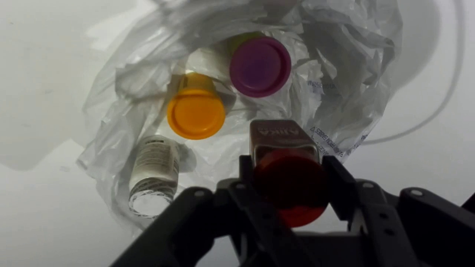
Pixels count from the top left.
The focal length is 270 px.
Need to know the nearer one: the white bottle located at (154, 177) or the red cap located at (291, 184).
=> the red cap
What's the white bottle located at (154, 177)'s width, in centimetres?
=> 4.5 centimetres
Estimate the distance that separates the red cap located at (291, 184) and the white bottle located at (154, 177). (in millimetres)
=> 152 millimetres
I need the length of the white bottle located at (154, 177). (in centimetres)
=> 8.6 centimetres
